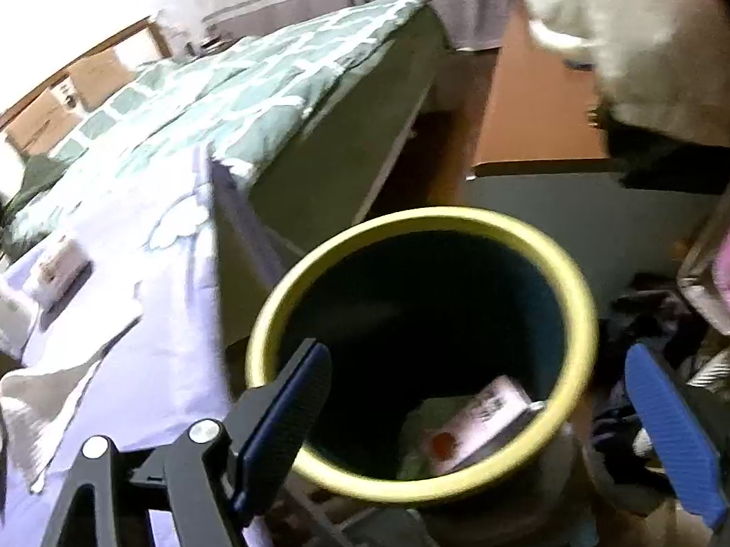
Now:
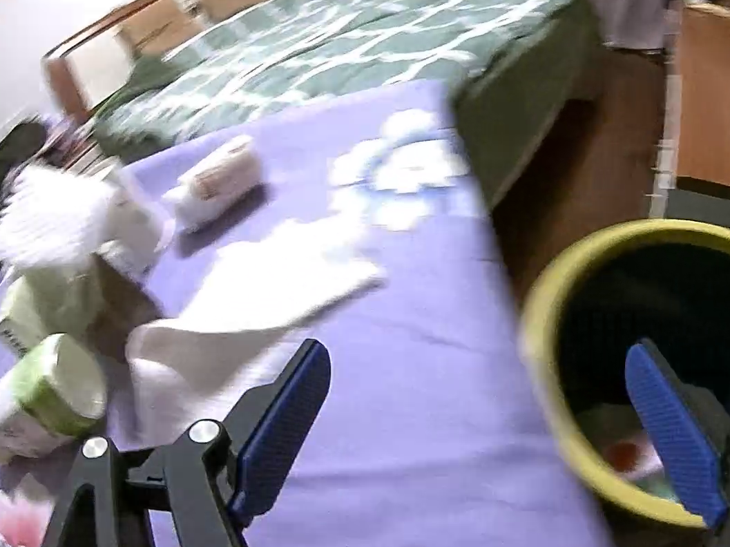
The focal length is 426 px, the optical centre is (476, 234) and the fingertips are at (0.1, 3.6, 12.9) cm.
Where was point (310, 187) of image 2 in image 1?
[115, 256]
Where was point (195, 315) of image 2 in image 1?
[39, 366]
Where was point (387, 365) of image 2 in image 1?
[131, 376]
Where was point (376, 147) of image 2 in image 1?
[158, 212]
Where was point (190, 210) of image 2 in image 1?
[41, 293]
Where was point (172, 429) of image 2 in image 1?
[29, 445]
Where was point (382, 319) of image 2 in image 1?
[134, 344]
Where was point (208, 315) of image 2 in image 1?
[46, 365]
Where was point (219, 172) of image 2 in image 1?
[53, 259]
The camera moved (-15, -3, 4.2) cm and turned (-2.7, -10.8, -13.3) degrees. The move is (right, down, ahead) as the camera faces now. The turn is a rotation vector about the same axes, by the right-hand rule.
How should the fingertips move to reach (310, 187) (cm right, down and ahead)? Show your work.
In image 1: (115, 256)
Lens distortion: too large to triangulate
Estimated depth ≈ 31.5 cm
Right of the camera ≈ -13.0 cm
Down from the camera ≈ -3.7 cm
Offset = (right, down, depth) − fingertips = (-13.0, -3.7, 31.5) − (0.1, 3.6, 12.9) = (-13.1, -7.3, 18.6) cm
If I closed now, would that point be between the fingertips? no
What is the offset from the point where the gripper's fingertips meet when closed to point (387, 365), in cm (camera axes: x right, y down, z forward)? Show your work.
In image 1: (131, 376)
Lens distortion: too large to triangulate
Estimated depth ≈ 19.4 cm
Right of the camera ≈ -4.2 cm
Down from the camera ≈ 6.2 cm
Offset = (right, down, depth) − fingertips = (-4.2, 6.2, 19.4) − (0.1, 3.6, 12.9) = (-4.3, 2.6, 6.5) cm
If I closed now, would that point be between the fingertips? no
